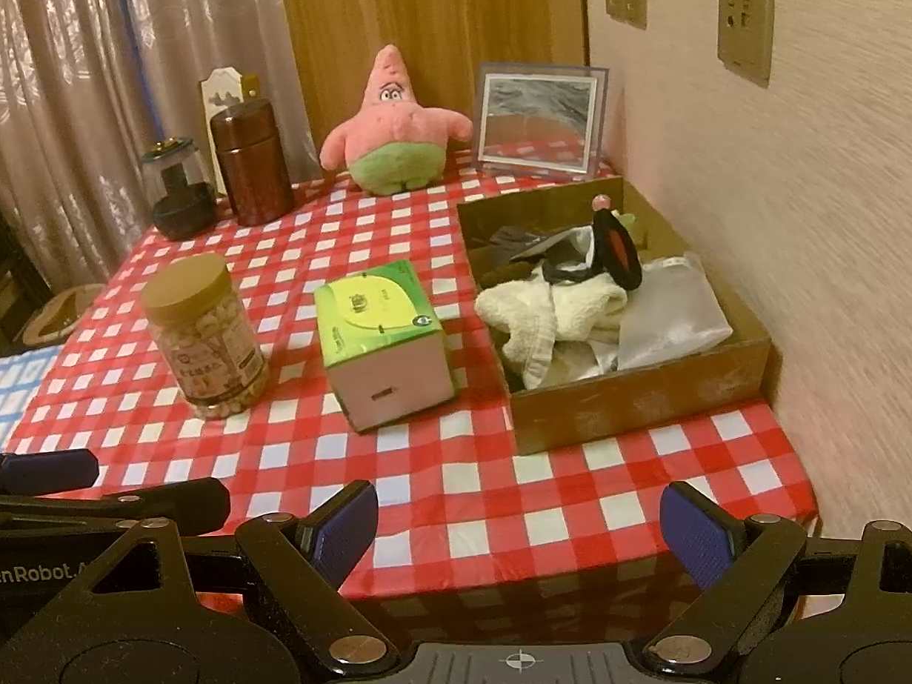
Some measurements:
Horizontally in the image, is the nut jar located at (x=201, y=330) on the left or the right of the cardboard box located at (x=382, y=341)? -> left
is the cardboard box located at (x=382, y=341) less than 20 centimetres across -> yes
